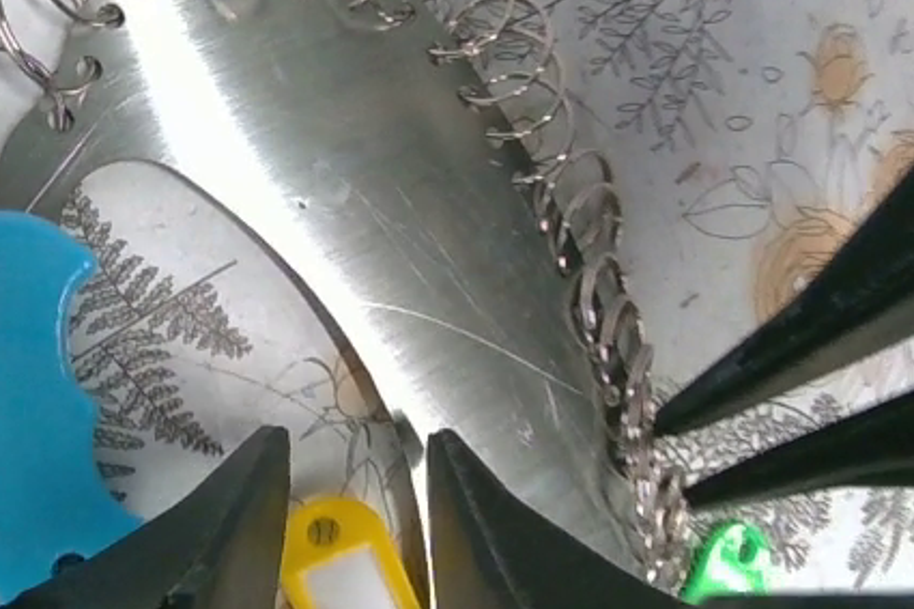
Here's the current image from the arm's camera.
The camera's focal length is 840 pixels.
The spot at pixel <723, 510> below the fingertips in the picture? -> yes
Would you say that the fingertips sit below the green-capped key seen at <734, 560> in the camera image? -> no
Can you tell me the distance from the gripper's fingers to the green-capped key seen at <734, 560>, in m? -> 0.105 metres
